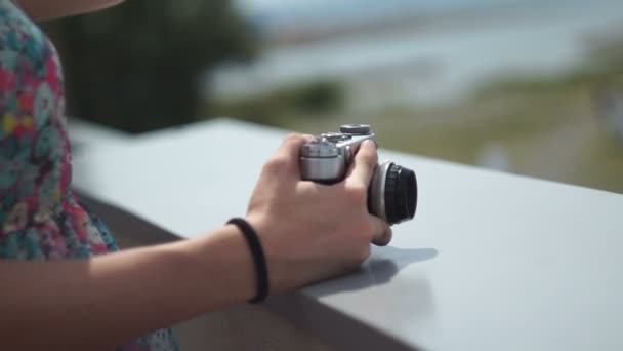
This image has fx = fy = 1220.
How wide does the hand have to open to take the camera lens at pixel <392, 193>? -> My estimate is 0.047 meters.
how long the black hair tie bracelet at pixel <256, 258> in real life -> Around 0.057 meters long.
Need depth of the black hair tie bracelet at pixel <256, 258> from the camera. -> The black hair tie bracelet at pixel <256, 258> sits about 0.860 meters away.
